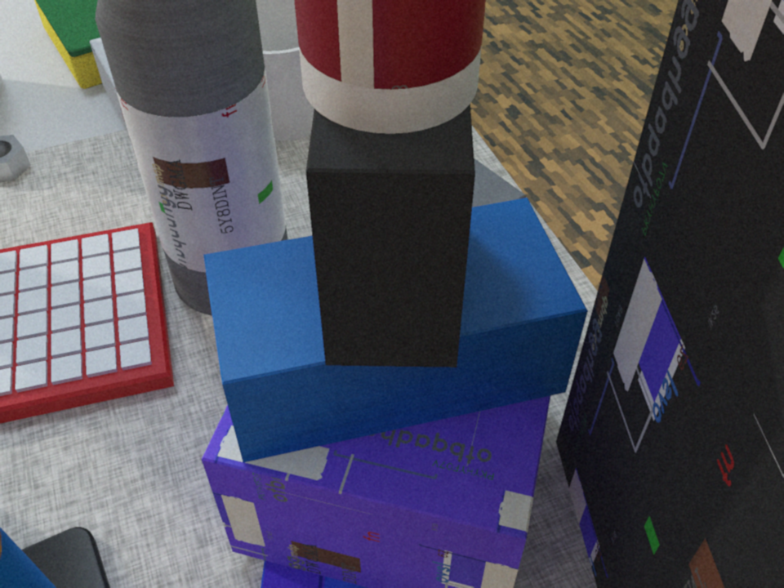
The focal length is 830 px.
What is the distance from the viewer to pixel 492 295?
31.9cm

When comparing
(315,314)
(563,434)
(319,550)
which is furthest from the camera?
(563,434)

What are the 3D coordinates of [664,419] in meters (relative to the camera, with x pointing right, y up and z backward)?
(0.098, -0.045, -0.299)

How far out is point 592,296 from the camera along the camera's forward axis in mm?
524

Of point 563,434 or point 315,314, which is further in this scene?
point 563,434

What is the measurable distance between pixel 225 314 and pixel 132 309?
204 millimetres

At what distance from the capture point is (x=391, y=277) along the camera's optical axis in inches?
10.26

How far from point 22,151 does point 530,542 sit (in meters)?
0.44

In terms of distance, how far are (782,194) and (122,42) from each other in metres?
0.29

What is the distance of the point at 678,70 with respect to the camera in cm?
26.3

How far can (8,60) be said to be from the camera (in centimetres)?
70.5

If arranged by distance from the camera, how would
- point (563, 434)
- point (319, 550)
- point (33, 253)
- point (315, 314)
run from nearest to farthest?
point (315, 314)
point (319, 550)
point (563, 434)
point (33, 253)

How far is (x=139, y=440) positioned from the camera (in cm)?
45.5

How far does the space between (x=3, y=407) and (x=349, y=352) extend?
0.26 metres

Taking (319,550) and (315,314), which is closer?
(315,314)

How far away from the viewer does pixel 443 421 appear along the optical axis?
1.137 feet

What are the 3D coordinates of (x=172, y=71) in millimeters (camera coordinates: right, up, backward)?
(-101, 102, -382)

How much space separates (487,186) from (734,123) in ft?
1.07

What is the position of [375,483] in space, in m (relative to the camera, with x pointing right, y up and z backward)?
(-0.007, -0.075, -0.328)

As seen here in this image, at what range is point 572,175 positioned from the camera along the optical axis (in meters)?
2.02

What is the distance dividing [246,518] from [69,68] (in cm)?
47.6

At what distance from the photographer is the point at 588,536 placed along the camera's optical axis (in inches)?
16.03

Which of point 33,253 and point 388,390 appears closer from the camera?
point 388,390
